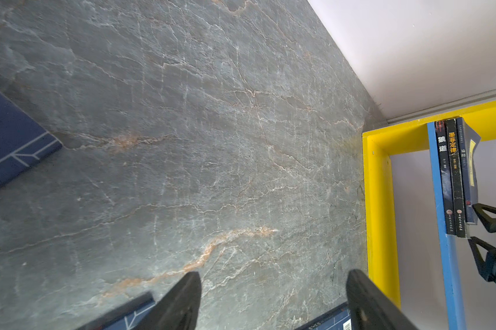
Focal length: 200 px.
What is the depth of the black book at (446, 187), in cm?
36.1
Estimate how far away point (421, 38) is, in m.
0.453
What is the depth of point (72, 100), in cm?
13.4
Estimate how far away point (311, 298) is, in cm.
29.2
